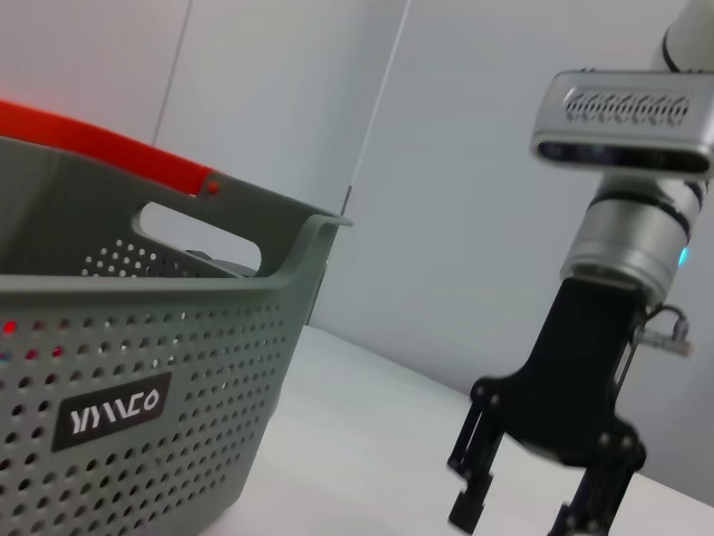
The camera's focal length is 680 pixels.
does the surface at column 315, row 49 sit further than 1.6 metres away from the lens No.
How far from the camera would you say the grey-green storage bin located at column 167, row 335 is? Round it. 0.28 metres.
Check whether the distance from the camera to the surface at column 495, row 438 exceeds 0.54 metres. No.
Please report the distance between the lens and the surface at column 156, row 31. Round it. 0.56 metres.
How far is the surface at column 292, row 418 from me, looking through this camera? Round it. 0.61 metres.
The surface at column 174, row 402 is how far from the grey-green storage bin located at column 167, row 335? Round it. 0.04 metres.
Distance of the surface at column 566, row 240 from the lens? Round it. 0.85 metres.
